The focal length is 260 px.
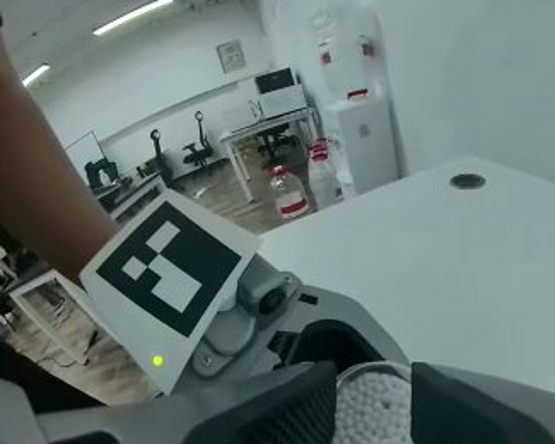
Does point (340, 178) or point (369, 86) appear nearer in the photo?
point (369, 86)

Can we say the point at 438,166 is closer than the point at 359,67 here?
Yes

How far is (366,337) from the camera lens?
15.0 centimetres

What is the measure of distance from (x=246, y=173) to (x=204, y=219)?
13.220 ft

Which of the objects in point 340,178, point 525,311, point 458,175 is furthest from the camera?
point 340,178

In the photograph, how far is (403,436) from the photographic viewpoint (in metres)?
0.093

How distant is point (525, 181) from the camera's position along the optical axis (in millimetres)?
315

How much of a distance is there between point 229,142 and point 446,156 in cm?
223.8

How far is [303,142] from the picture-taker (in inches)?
160.76

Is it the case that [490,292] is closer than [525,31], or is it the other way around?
[490,292]

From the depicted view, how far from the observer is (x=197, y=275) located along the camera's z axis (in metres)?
0.131

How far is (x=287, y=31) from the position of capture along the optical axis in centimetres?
269.9

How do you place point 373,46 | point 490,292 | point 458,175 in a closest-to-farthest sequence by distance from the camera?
point 490,292
point 458,175
point 373,46

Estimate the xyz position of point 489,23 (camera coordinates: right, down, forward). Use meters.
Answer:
(0.502, -0.560, 0.438)

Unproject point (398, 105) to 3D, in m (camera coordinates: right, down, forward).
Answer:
(0.544, -0.580, 1.094)

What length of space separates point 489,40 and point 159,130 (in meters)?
5.717

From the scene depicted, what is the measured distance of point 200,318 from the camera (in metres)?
0.123

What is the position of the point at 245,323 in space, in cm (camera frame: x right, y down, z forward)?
(-1.9, 5.4, 13.9)

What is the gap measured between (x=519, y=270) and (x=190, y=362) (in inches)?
12.73

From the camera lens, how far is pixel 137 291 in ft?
0.379

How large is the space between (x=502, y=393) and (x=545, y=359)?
0.180 metres

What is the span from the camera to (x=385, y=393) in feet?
0.370

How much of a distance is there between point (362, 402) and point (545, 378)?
0.554ft
